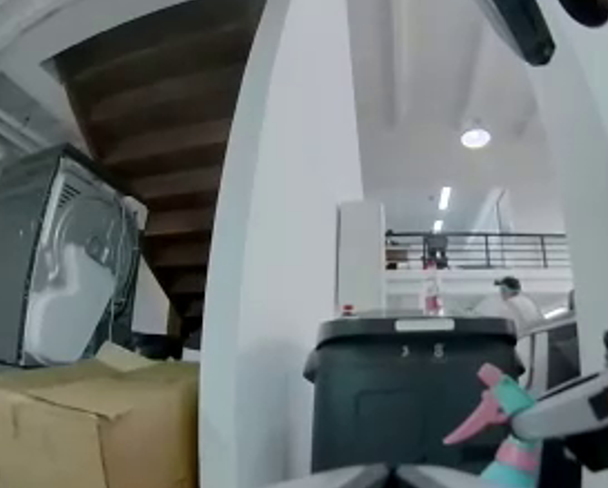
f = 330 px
(1) Point to a cardboard box.
Solution: (87,433)
(2) Give a pixel on a bottle, and its distance along the optical axis in meters.
Solution: (511,473), 0.19 m
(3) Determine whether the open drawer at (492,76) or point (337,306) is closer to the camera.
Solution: no open drawer in this image
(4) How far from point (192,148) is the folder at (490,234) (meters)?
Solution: no folder in view
